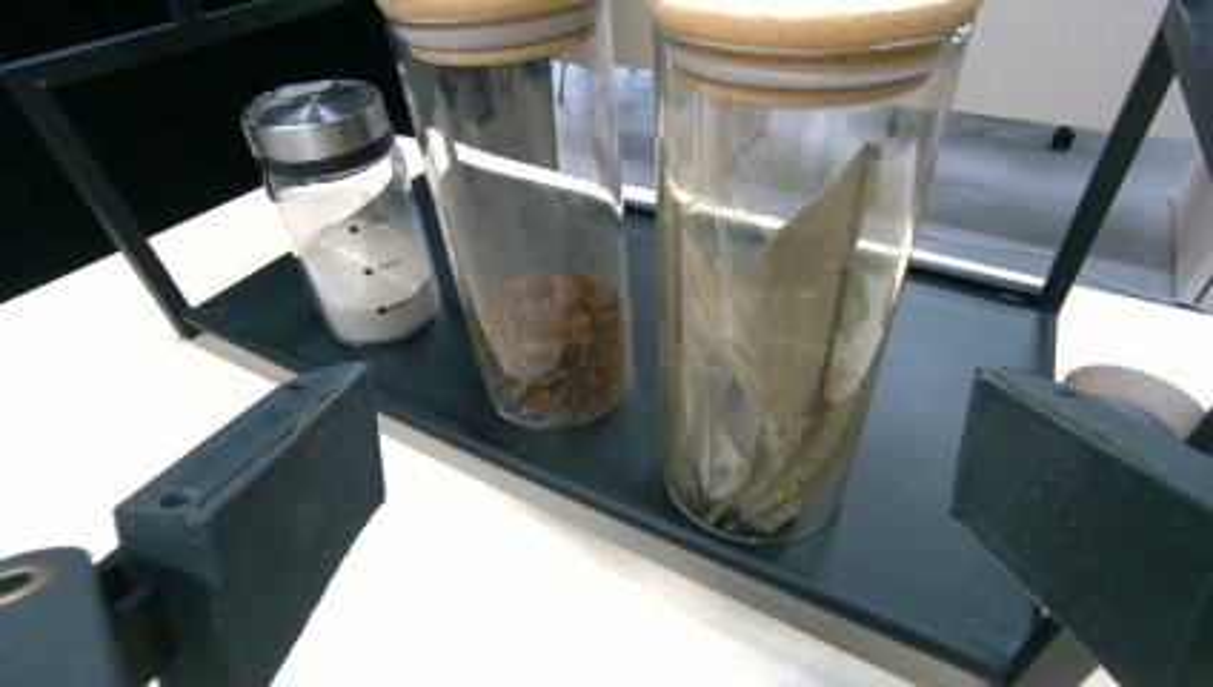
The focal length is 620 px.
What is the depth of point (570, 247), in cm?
20.2
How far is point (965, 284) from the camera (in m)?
0.302
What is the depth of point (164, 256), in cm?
39.9
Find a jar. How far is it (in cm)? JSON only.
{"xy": [507, 67], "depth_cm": 16.4}
